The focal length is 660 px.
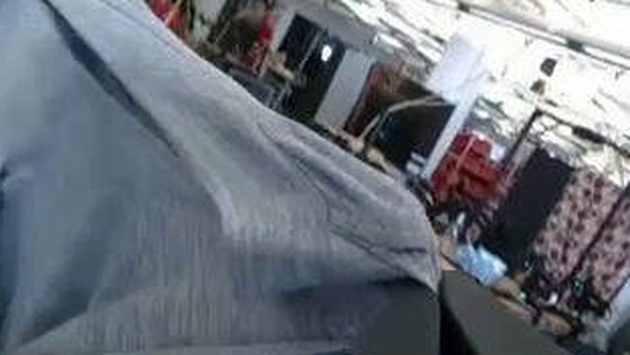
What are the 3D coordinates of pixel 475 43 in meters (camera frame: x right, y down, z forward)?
(1.206, -1.003, 4.866)

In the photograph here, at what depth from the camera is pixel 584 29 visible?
4.55m

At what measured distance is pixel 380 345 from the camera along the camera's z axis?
75 millimetres

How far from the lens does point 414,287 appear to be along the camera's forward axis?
95 millimetres

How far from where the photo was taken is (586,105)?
15.087ft

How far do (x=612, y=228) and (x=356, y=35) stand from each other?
233.9cm

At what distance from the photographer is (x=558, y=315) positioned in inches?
154.33

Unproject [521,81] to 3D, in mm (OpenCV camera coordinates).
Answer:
(1528, -705, 4760)

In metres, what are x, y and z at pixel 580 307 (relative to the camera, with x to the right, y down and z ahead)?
(1.661, 0.814, 3.973)

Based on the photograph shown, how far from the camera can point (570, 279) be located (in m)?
3.99

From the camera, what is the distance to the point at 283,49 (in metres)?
5.07

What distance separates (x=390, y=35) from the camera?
16.534 ft

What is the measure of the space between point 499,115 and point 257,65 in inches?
73.27

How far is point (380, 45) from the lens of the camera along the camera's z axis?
502.3 cm
